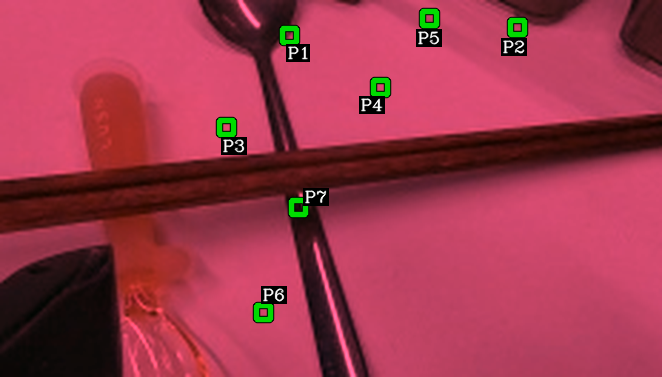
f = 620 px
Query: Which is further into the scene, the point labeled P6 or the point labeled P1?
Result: It's the point labeled P1.
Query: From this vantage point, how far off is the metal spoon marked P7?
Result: 17.0 cm.
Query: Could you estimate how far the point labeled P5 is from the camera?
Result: Estimated at 22.4 cm.
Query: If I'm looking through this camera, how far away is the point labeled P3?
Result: Estimated at 19.5 cm.
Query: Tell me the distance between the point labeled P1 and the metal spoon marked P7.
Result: approx 7.9 cm
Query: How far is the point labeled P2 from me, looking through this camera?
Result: 21.7 cm, roughly.
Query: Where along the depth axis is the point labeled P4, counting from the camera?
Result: About 20.2 cm.
